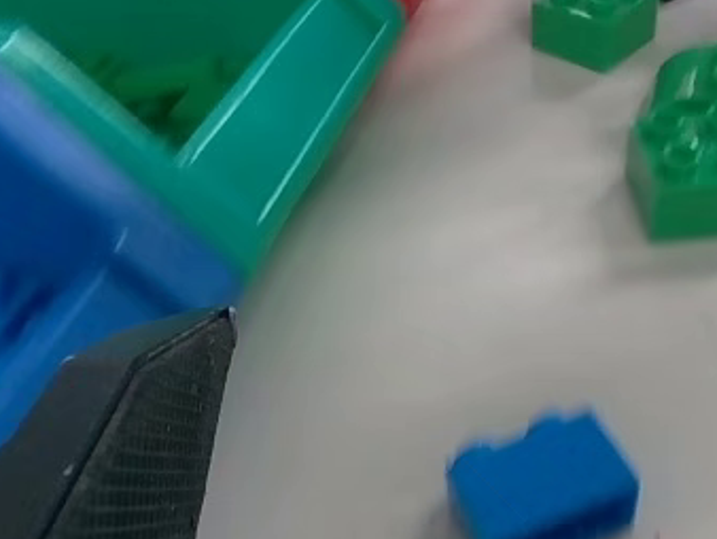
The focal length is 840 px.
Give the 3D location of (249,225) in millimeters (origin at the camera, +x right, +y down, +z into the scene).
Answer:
(-24, -10, 194)

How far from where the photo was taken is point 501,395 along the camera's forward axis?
0.19 meters

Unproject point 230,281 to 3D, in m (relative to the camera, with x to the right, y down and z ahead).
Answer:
(-0.027, 0.003, 0.185)

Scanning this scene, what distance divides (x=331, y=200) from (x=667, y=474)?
128 mm

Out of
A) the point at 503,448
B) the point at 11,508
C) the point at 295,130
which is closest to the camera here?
the point at 11,508

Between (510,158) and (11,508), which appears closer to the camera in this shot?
(11,508)

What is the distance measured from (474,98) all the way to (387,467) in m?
0.15

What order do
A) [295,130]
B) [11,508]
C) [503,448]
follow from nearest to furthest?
[11,508], [503,448], [295,130]

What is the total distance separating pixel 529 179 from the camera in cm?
24.8

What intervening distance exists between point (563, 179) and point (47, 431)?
0.652 ft

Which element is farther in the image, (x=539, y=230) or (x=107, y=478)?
(x=539, y=230)

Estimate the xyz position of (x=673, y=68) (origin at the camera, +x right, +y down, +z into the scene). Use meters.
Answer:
(0.099, -0.064, 0.256)

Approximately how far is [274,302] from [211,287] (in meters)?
0.04

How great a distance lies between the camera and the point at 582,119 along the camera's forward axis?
0.27 meters

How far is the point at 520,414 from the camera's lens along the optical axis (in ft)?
0.61

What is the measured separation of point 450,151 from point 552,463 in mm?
130

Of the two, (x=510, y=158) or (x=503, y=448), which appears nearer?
(x=503, y=448)

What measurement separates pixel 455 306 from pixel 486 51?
128 mm

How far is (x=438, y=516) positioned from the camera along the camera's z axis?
0.17m

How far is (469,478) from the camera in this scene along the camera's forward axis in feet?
0.52

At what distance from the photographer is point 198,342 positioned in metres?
0.09

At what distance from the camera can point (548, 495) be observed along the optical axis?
15.2 centimetres

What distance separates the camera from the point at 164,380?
83 mm
